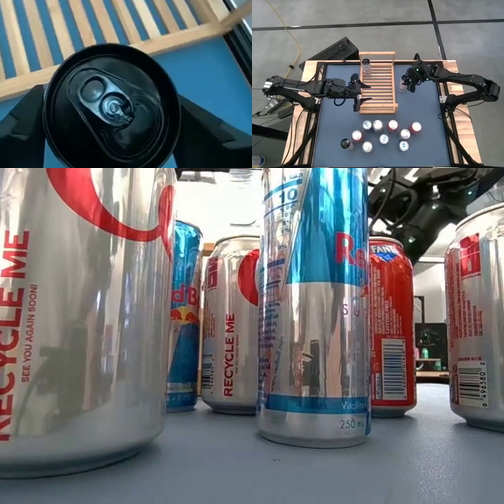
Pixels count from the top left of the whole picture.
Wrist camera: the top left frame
Q1. What is the two-direction offset between the gripper axis and the dark-topped can at column 110, row 103?
A1. 0.4 cm to the left, 0.9 cm up

